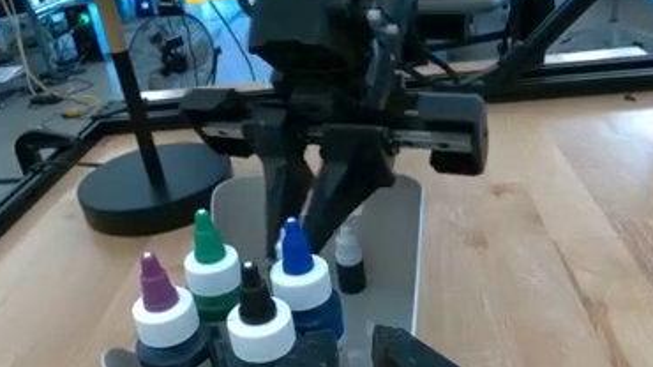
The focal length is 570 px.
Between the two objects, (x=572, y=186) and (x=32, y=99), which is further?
(x=32, y=99)

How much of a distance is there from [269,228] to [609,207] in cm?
30.0

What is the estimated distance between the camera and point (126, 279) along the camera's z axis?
0.443 m

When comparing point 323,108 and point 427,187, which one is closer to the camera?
point 323,108

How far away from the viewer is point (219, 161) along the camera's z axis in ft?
1.850

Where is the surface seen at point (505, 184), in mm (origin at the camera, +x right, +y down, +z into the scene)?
(158, 2, 519)

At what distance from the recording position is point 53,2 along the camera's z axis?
13.016 ft

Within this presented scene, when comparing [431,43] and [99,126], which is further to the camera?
[431,43]

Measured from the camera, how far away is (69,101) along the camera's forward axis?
3.590 m

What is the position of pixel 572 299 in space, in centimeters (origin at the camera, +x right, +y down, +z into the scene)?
(15.9, 7.5, 37.2)

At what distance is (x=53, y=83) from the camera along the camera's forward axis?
393.6 cm

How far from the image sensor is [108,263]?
0.464 metres

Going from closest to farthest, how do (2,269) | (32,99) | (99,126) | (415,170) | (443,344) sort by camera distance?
(443,344) → (2,269) → (415,170) → (99,126) → (32,99)

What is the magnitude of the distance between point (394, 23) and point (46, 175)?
1.487ft

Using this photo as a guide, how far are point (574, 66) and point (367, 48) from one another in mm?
499

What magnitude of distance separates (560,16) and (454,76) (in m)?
0.130

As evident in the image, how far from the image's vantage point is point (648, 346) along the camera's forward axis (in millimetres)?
327

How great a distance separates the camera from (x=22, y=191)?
58.5 cm

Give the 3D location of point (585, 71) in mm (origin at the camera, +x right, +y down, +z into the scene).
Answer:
(310, -132, 719)

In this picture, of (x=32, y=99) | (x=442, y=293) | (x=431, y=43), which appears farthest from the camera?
(x=32, y=99)

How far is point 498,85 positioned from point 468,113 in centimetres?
44.2

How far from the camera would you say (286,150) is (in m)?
0.325

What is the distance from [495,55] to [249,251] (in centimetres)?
64.5
